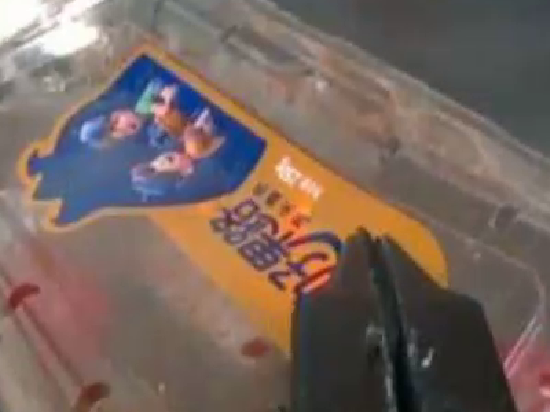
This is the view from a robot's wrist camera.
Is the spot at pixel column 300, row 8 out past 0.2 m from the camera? Yes.
